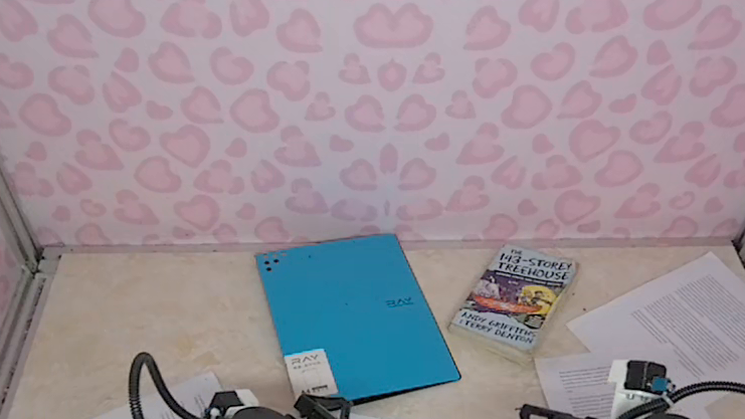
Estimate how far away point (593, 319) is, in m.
1.136
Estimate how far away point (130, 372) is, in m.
0.693
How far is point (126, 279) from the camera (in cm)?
120.5
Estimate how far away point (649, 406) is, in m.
0.729
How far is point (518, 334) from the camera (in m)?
1.083
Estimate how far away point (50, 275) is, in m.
1.215
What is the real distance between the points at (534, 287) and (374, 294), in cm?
24.5
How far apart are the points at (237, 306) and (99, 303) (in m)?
0.219
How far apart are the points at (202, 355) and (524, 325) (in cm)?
47.1
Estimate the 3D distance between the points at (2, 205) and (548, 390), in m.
0.877
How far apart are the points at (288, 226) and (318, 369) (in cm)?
29.5
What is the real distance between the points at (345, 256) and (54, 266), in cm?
47.4
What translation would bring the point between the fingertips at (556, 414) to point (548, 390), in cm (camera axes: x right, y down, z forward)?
4.2, -0.7, 19.4
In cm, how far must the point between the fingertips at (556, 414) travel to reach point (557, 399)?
20.2
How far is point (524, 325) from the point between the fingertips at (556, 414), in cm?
25.5
